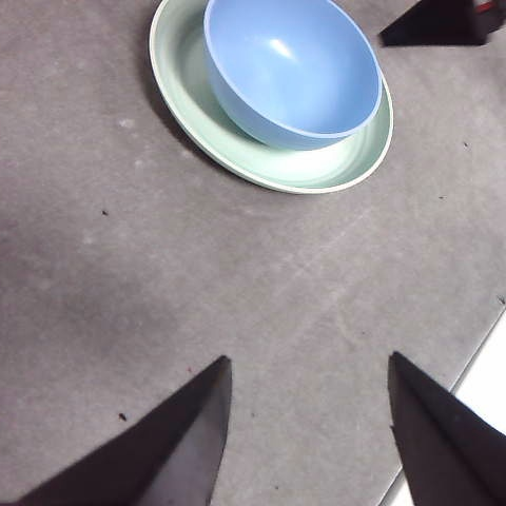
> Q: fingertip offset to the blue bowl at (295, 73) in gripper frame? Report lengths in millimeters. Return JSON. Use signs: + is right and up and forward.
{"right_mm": -14, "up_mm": 72, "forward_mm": 327}
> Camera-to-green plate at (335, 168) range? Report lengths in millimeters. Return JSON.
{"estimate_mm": 392}
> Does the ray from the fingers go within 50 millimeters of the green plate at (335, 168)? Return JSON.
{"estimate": true}
